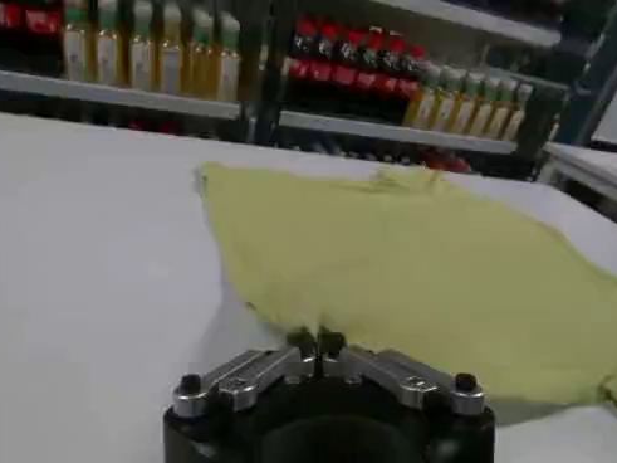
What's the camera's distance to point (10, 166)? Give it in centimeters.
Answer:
That's 43.5 centimeters.
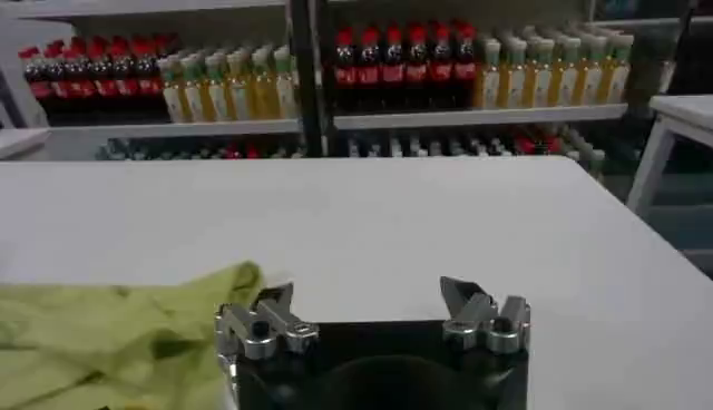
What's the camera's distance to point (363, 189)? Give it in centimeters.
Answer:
That's 56.7 centimeters.
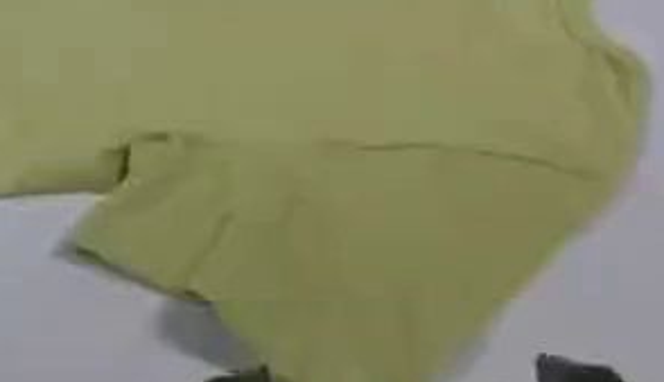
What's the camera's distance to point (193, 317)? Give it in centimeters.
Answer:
That's 26.1 centimeters.
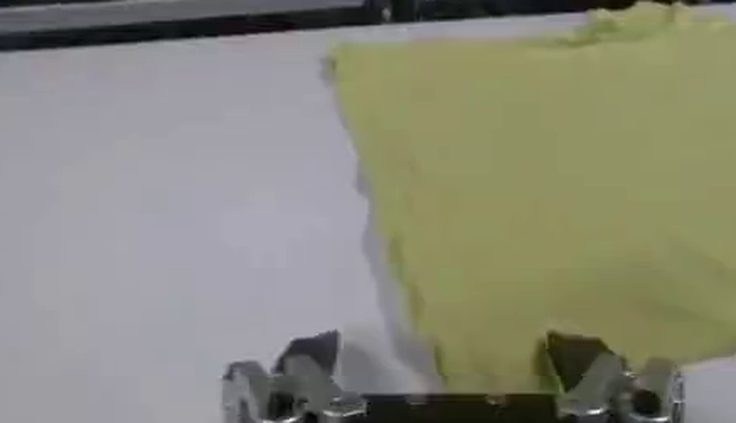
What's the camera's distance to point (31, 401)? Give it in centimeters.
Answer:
That's 22.5 centimeters.
